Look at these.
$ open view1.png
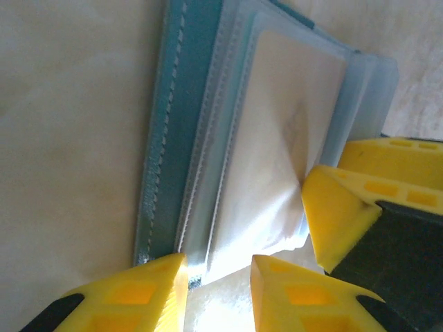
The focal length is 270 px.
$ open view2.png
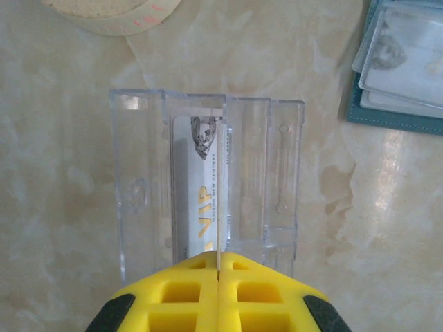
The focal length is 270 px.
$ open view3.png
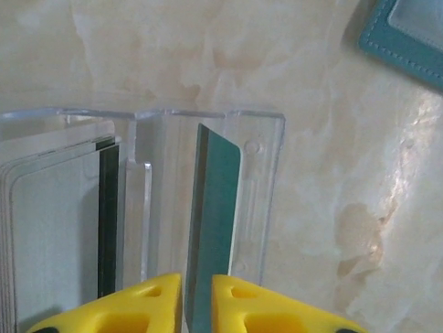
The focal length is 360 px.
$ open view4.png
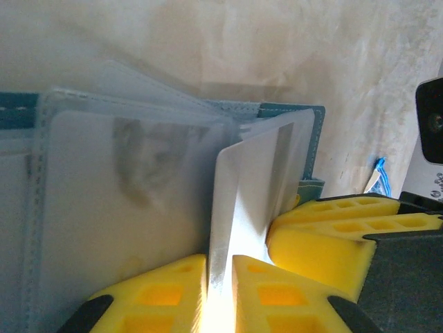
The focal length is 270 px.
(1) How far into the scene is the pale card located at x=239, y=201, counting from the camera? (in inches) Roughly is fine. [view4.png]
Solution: ~4 in
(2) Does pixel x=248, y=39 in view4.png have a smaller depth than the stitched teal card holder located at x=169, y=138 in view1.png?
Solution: no
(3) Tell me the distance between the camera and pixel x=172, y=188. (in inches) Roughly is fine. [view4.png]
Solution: ~3 in
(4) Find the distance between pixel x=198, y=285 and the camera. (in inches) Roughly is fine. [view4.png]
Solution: ~3 in
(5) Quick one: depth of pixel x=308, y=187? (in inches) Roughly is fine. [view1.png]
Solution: ~5 in
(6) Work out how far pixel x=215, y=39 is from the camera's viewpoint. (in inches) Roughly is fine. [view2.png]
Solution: ~8 in
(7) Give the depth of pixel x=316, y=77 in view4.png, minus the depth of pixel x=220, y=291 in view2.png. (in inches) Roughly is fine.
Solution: 3 in
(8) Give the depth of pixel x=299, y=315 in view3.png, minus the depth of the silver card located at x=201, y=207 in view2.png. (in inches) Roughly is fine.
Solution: -3 in
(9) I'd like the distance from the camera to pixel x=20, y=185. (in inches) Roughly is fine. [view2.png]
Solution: ~9 in
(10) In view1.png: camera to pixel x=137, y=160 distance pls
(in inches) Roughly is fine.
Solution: ~3 in
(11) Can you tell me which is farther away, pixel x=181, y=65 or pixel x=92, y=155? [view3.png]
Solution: pixel x=181, y=65
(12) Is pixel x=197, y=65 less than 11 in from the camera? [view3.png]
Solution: yes
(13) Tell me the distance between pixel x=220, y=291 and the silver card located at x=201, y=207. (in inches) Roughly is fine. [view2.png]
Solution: ~3 in
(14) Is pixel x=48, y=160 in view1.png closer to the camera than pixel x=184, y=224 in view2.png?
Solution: yes
